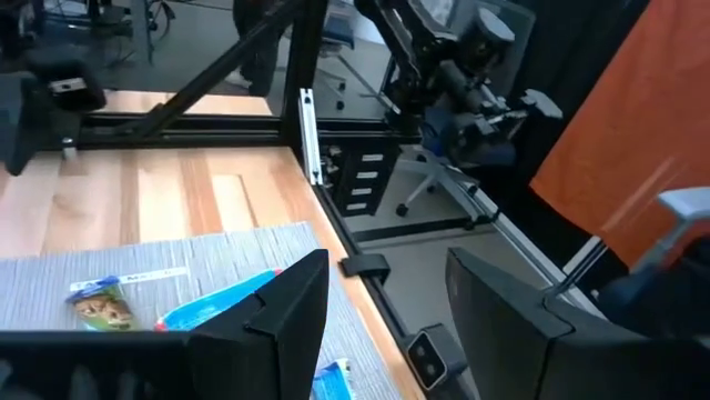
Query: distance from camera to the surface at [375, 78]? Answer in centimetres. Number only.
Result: 318.1
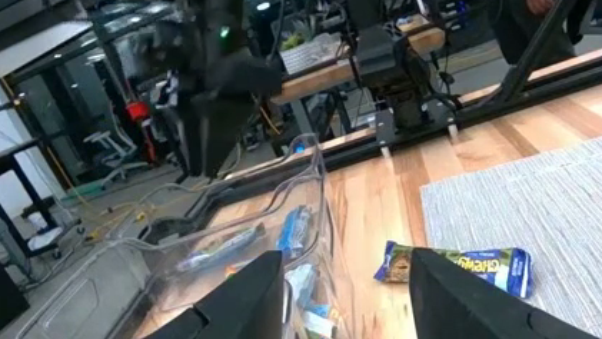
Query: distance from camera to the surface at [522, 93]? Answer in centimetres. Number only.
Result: 70.4
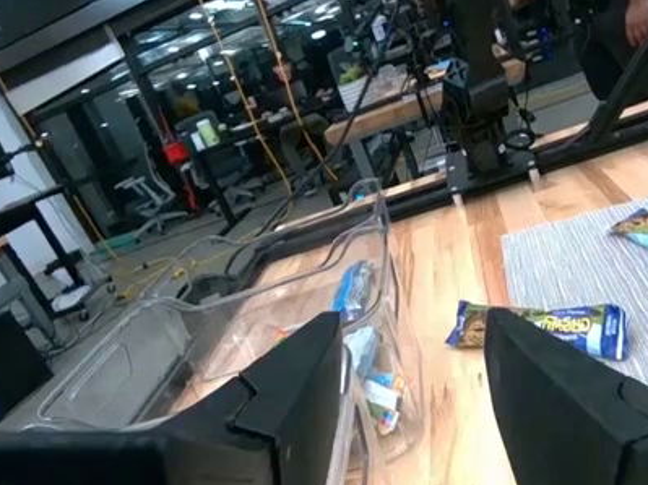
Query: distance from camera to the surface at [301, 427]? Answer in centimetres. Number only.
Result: 7.0
